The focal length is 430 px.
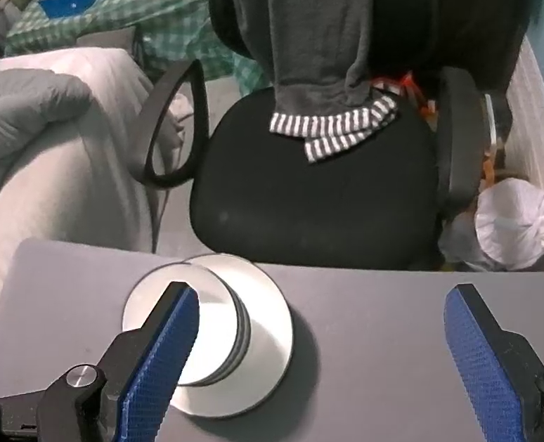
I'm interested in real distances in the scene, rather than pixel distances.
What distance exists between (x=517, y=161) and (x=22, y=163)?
135.2 cm

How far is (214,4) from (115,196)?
2.097ft

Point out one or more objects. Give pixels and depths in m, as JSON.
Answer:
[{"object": "bowl", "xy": [218, 339], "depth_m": 0.350}, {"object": "plate", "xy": [263, 339], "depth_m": 0.411}]

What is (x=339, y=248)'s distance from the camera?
28.77 inches

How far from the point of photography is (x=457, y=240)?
889mm

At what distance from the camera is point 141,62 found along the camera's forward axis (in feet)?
5.08

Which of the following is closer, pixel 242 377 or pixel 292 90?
pixel 242 377

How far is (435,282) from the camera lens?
1.479 feet

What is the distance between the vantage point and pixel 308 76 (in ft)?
2.75

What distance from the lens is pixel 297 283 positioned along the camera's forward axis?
485 mm

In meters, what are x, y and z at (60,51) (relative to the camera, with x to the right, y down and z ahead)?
(-0.702, -0.524, 1.209)

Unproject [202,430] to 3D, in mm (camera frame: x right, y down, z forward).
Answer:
(-81, 228, 431)

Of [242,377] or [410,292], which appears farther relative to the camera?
[410,292]

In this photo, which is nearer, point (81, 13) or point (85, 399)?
point (85, 399)

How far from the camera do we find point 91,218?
3.535 ft

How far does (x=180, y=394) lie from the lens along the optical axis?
407 mm

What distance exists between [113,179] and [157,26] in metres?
0.65

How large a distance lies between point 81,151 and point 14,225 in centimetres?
26.0
